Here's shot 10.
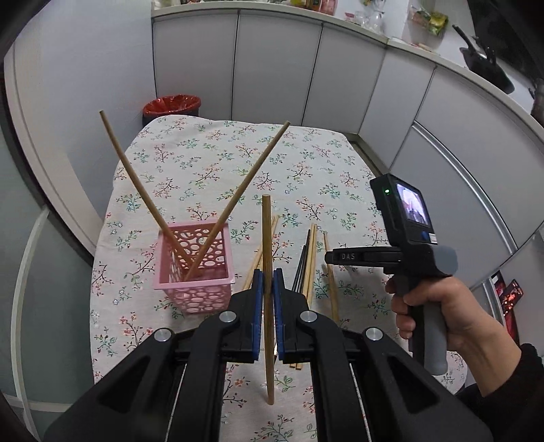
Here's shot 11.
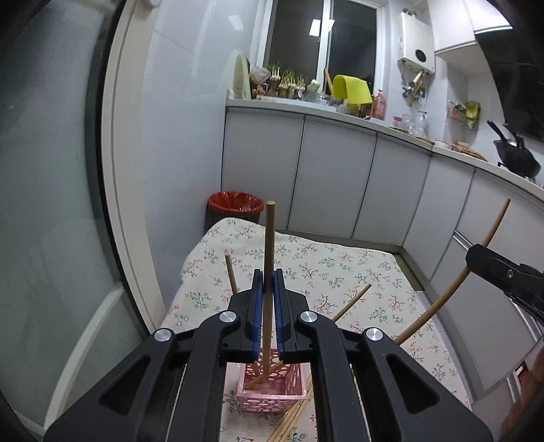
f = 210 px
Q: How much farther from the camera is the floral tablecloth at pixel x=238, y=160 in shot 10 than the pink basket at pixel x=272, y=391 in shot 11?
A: 20.1 cm
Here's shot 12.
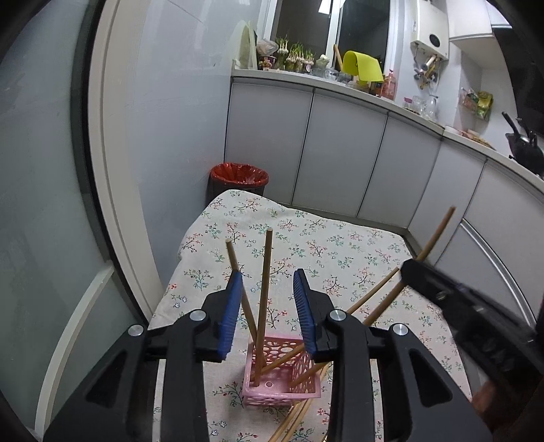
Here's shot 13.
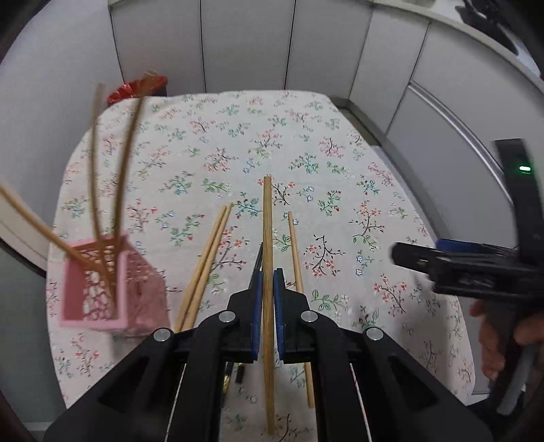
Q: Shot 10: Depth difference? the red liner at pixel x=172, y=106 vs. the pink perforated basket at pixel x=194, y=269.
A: 55.0 cm
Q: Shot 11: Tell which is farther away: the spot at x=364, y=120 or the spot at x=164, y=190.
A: The spot at x=364, y=120
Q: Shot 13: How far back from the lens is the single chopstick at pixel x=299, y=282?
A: 22.4 cm
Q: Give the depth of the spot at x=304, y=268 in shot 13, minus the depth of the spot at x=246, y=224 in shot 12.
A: -28.3 cm
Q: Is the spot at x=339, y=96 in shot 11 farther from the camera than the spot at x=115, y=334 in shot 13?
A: Yes
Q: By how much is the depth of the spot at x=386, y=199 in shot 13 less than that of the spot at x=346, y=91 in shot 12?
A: 49.4 cm
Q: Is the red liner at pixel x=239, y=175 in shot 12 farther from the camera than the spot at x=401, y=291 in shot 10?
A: Yes
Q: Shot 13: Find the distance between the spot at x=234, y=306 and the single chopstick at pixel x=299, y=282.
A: 14.8 cm
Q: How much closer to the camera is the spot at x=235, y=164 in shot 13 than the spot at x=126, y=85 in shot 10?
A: 18.3 cm
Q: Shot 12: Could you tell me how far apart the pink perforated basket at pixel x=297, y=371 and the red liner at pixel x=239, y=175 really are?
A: 88.9 cm
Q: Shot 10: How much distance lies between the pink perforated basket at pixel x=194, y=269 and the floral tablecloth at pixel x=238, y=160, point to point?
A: 29.3 cm
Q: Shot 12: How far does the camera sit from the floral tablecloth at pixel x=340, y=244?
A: 52.3 cm
